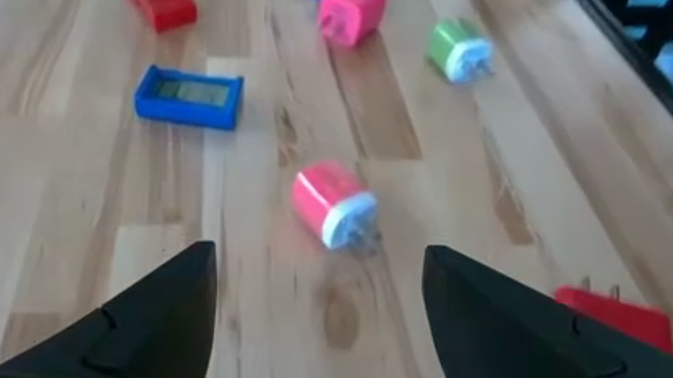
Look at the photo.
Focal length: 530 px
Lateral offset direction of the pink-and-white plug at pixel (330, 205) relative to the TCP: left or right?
right
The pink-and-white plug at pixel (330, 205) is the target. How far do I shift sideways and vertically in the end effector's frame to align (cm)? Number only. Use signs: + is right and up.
[1.7, -4.2]
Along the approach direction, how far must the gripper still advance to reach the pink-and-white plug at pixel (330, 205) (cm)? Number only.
14.2
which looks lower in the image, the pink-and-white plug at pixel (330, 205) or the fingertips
the fingertips
